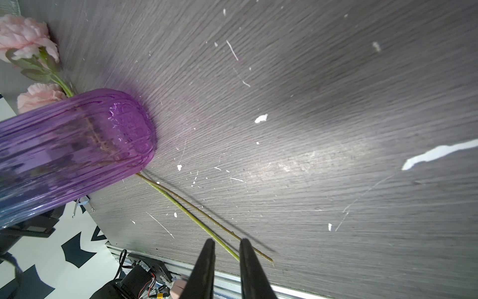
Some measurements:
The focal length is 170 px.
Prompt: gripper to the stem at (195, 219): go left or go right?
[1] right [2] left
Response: [2]

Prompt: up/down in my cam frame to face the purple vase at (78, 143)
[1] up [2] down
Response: [1]

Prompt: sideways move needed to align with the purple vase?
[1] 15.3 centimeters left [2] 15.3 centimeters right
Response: [1]

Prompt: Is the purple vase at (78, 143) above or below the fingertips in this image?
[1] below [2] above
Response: [2]

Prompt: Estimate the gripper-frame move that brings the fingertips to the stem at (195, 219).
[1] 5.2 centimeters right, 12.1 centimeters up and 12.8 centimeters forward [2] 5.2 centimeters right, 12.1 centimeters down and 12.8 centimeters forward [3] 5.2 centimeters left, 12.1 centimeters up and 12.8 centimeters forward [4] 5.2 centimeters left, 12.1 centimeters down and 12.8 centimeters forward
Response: [4]

